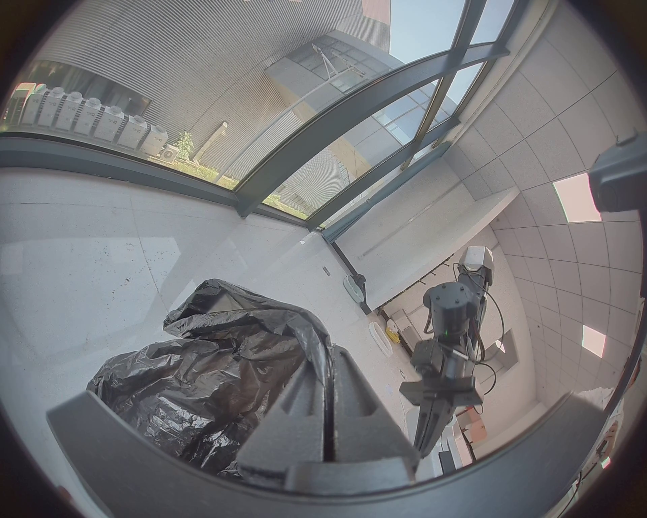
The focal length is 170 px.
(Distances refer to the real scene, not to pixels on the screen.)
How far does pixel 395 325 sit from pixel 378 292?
1140mm

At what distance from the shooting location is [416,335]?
116.75 inches

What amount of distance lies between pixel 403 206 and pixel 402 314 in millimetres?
1987

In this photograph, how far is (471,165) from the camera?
2158mm

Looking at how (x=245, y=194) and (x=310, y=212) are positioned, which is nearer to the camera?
(x=245, y=194)

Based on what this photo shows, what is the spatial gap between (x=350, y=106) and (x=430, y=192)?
8.829 ft

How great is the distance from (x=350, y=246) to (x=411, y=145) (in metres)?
1.888

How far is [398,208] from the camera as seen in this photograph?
2.906m

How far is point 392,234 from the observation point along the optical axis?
2940 millimetres

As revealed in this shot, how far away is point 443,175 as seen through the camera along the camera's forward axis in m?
2.689

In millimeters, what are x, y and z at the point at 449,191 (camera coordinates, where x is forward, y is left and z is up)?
(2685, -2329, 1240)

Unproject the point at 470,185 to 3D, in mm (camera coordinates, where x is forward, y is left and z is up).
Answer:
(2476, -2704, 1344)

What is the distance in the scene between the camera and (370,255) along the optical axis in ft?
9.940

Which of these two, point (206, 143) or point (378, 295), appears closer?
point (206, 143)

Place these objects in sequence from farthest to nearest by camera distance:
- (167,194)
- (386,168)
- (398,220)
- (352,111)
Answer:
(398,220) > (386,168) > (352,111) > (167,194)

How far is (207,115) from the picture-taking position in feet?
1.691

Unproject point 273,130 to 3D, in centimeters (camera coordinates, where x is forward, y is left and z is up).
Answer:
(83.3, 28.3, 72.8)

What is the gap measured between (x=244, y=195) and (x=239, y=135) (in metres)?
0.358

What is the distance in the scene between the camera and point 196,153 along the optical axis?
61.1 centimetres

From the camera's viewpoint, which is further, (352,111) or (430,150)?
(430,150)

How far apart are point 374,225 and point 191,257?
2.896m

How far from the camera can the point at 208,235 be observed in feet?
2.181

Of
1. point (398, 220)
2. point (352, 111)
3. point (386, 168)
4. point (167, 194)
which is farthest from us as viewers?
point (398, 220)
